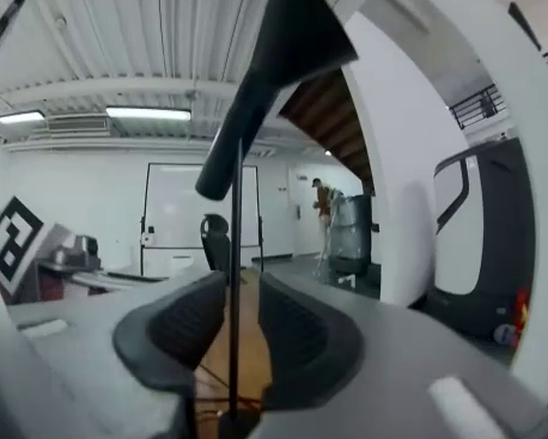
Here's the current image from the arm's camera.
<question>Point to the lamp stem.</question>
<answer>column 237, row 239</answer>
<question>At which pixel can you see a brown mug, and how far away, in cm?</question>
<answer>There isn't a brown mug in this view.</answer>
